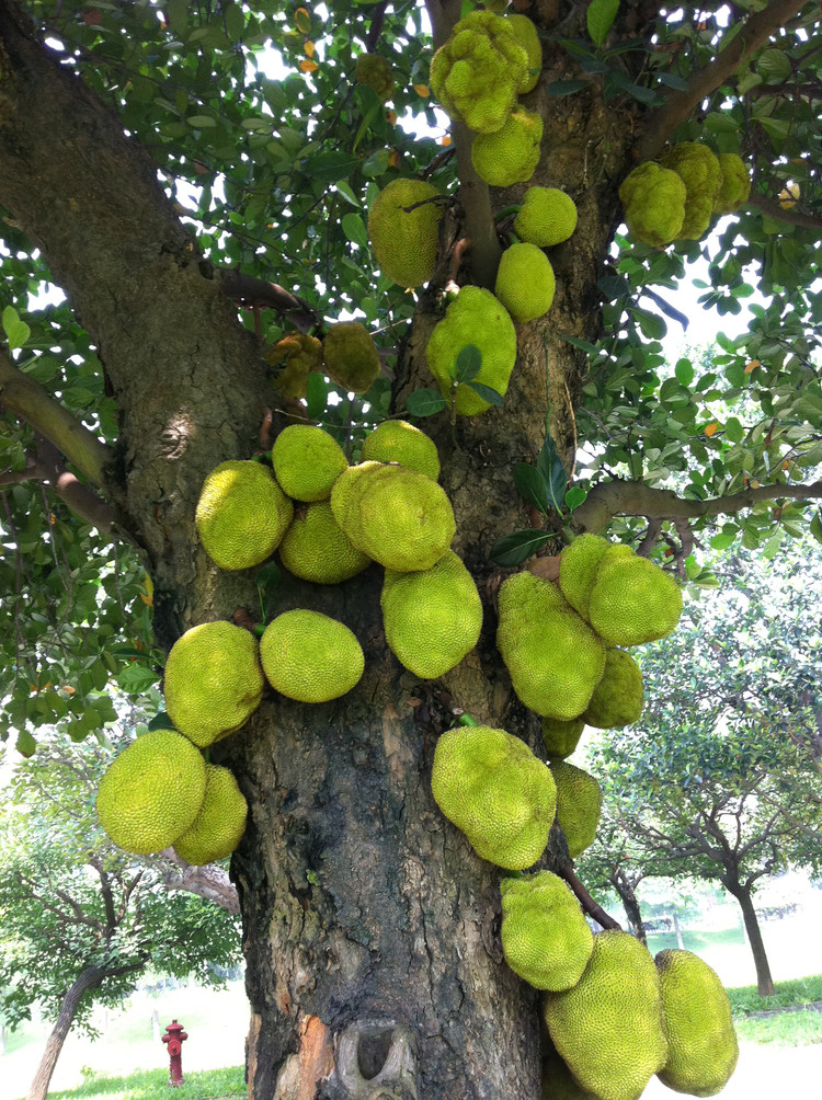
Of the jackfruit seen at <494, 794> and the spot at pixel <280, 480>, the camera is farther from the spot at pixel <280, 480>.
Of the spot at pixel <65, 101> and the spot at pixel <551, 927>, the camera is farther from the spot at pixel <65, 101>.
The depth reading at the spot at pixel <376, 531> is 2.6 meters.
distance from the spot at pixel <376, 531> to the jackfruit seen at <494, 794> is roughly 0.6 meters
